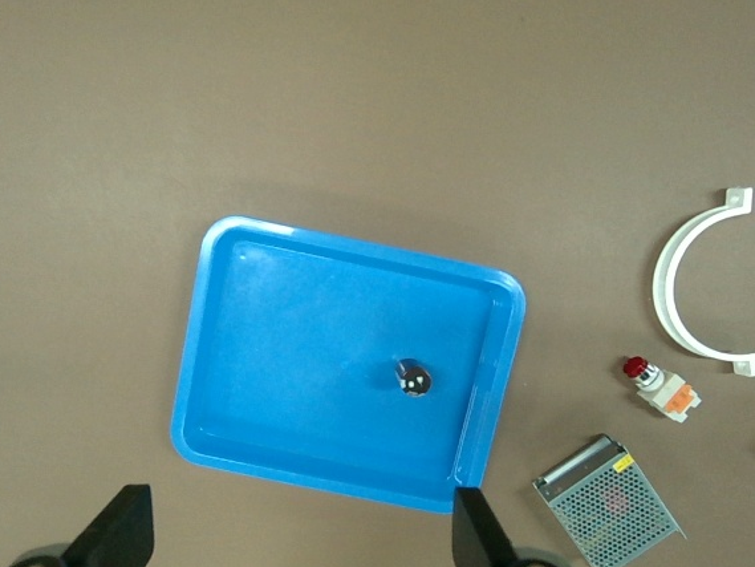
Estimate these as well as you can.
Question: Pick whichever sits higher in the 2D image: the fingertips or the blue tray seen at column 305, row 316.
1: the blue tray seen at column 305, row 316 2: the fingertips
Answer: 1: the blue tray seen at column 305, row 316

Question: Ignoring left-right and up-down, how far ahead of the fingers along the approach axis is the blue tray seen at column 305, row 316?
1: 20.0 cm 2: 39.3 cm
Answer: 2: 39.3 cm

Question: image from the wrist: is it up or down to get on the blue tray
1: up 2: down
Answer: 1: up

